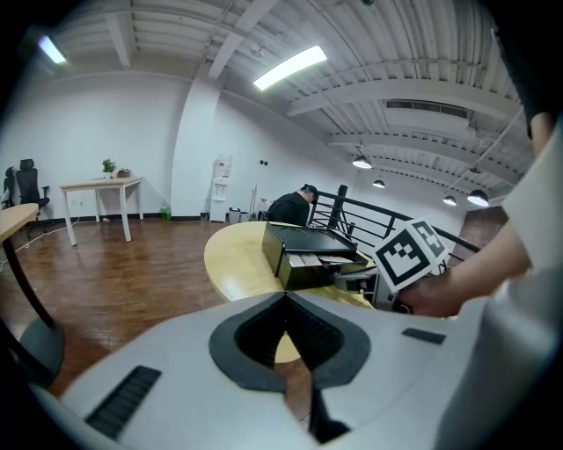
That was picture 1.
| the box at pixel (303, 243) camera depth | 0.32 m |
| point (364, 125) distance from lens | 2.52 m |
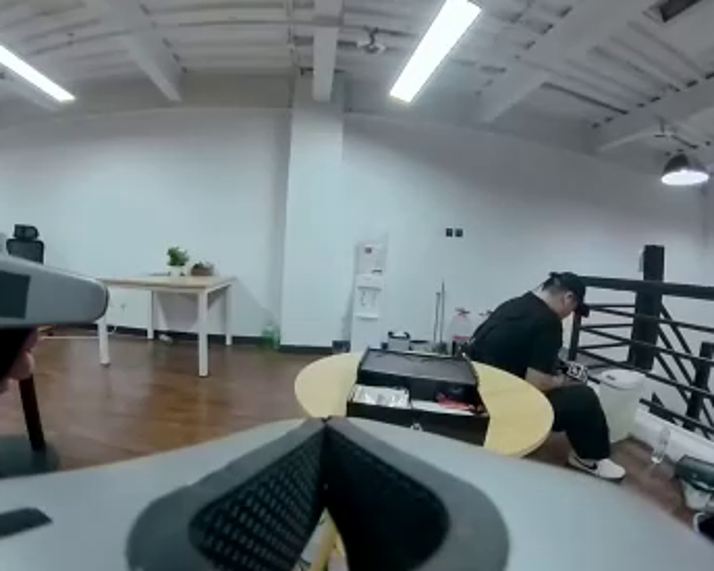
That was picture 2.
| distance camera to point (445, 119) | 3.24 m |
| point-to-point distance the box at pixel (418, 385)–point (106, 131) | 4.18 m |
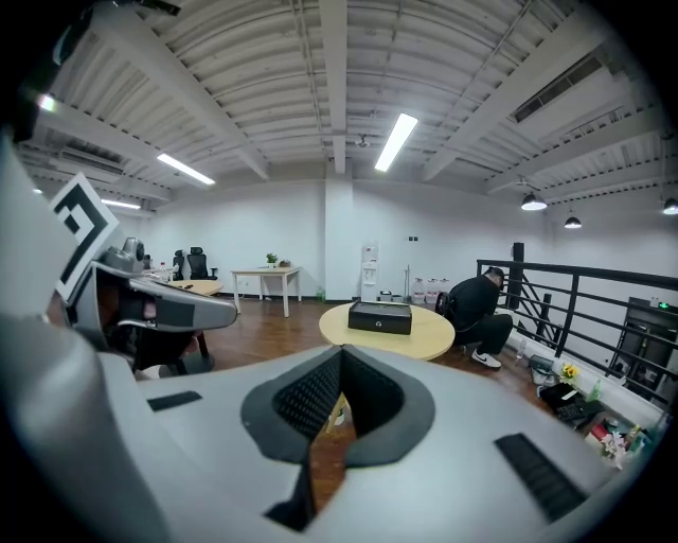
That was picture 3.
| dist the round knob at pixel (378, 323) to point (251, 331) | 2.01 m |
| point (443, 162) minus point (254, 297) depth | -1.18 m |
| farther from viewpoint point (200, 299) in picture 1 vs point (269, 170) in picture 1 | point (269, 170) in picture 1 |
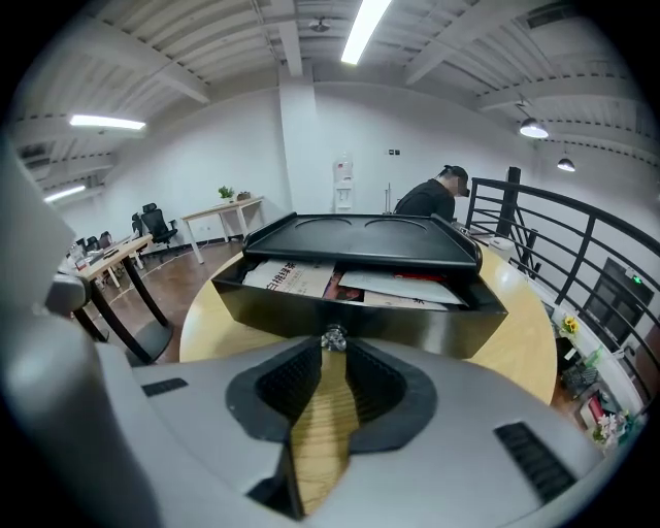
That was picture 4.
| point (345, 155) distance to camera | 2.12 m |
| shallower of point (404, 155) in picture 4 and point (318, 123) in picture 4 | point (318, 123) in picture 4 |
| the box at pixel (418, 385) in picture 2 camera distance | 0.61 m |
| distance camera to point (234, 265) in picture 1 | 0.30 m |
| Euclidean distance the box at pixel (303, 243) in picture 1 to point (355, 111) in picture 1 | 3.48 m |
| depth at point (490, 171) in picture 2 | 3.41 m |
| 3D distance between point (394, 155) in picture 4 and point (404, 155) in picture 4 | 0.20 m |
